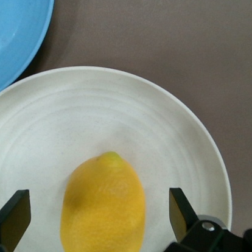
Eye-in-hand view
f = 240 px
distance from fingertips to the lemon at [103, 202]	1.7 centimeters
